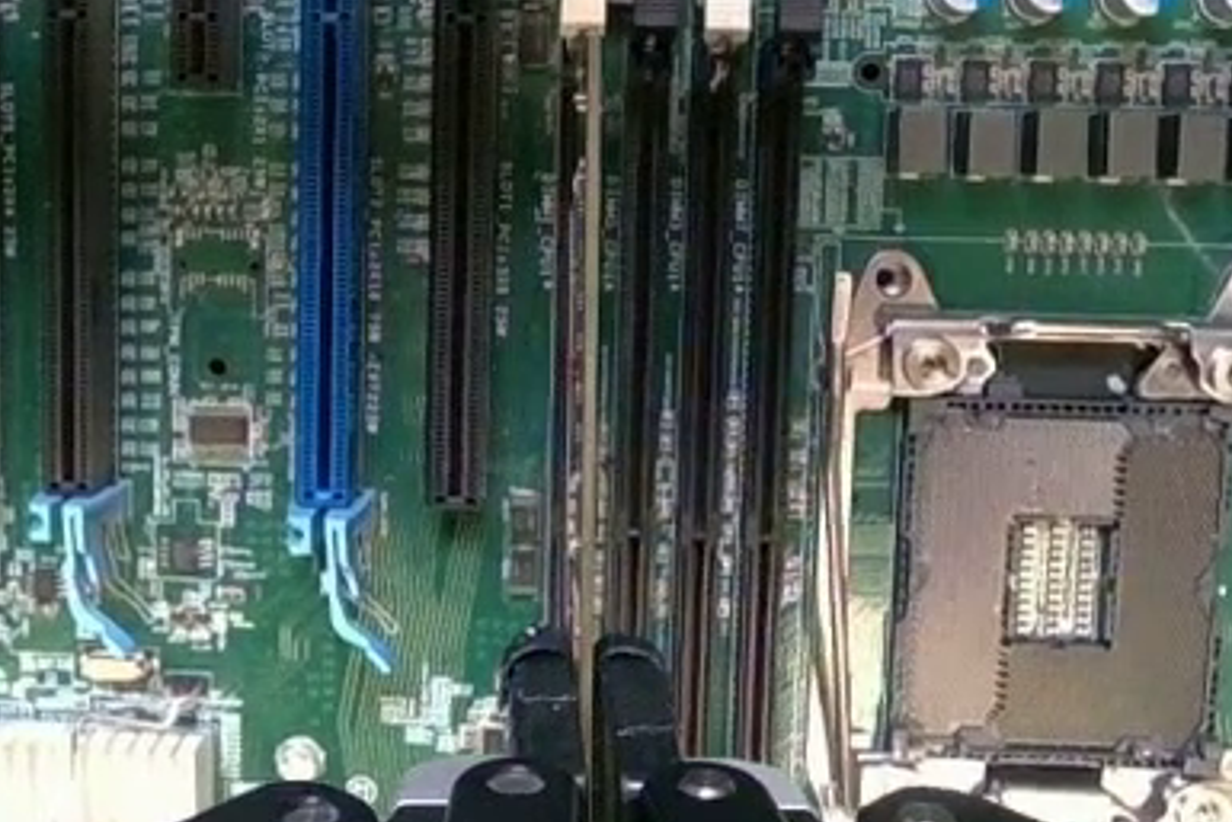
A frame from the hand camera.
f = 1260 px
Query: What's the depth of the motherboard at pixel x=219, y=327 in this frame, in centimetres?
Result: The motherboard at pixel x=219, y=327 sits about 20.5 centimetres away.
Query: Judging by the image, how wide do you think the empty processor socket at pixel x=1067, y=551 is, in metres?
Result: I'd say 0.048 metres.
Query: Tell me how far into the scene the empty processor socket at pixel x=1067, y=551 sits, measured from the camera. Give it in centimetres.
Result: Roughly 19.8 centimetres from the viewpoint.
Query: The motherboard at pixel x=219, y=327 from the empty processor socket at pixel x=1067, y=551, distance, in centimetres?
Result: Somewhere around 14.0 centimetres.
